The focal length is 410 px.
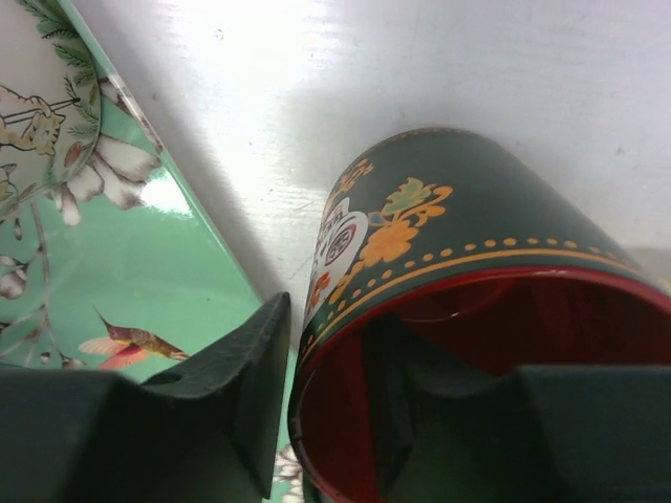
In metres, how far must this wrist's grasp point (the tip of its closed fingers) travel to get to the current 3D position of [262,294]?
0.08

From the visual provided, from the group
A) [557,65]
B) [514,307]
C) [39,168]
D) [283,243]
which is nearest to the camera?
[39,168]

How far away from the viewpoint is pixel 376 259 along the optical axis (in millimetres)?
100

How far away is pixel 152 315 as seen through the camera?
0.23 meters

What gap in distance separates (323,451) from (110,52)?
0.17m

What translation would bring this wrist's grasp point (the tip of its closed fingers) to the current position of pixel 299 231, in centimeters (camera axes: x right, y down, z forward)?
(-1.4, -2.8, 5.3)

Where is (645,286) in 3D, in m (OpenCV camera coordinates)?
(0.061, 0.007, 0.080)

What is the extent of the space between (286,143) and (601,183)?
143mm

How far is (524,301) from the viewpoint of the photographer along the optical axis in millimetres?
178

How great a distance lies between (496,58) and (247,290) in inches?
6.09

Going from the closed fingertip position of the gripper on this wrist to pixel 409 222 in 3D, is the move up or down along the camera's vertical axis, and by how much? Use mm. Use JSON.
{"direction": "up", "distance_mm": 26}

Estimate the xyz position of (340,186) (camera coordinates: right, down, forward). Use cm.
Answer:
(0.3, -2.7, 17.3)

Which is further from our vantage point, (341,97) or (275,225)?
(275,225)

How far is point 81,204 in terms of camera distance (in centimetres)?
19.4

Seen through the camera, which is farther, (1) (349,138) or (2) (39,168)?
(1) (349,138)

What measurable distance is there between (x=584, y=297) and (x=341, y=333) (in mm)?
98

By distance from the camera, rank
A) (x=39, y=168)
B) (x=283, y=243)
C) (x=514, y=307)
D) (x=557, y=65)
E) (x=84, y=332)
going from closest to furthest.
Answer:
1. (x=39, y=168)
2. (x=557, y=65)
3. (x=514, y=307)
4. (x=283, y=243)
5. (x=84, y=332)

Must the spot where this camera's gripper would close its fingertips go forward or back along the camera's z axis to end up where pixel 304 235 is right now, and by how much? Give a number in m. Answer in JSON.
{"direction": "forward", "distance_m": 0.054}

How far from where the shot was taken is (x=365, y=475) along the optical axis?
0.430 feet

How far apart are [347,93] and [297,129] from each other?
26 millimetres

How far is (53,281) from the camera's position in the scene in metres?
0.22

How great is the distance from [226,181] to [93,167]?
0.06 meters

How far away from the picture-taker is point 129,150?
0.18m

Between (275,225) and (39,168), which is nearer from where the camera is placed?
(39,168)

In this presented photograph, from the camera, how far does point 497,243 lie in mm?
87

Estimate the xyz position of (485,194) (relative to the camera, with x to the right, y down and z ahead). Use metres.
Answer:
(0.040, -0.014, 0.107)

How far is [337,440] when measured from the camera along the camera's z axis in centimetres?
13.0
